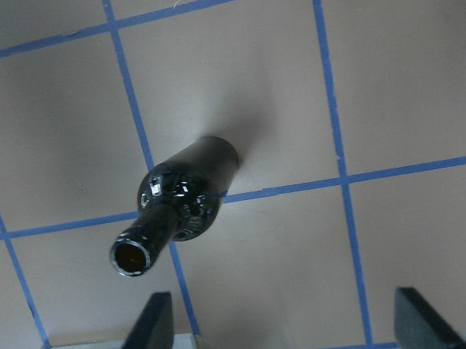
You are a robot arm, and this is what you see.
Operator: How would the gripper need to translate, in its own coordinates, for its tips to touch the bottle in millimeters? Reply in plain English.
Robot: The displacement from the fingertips to the bottle in the end-effector frame is 70 millimeters left, 23 millimeters up and 141 millimeters forward.
